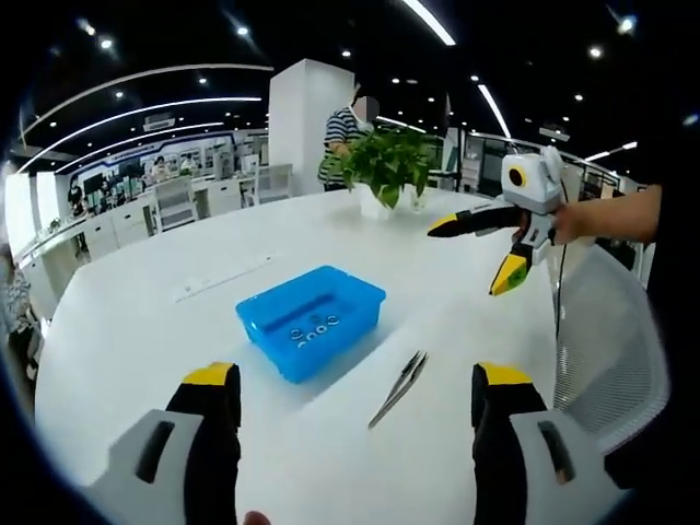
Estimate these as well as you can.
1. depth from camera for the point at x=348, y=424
18.5cm.
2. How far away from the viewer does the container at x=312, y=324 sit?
31.8cm.
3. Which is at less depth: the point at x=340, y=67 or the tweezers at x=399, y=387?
The tweezers at x=399, y=387.
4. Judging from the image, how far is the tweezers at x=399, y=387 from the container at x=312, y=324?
15.2cm.
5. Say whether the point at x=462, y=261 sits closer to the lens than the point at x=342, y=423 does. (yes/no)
No.
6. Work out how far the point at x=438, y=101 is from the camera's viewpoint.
382.3cm.
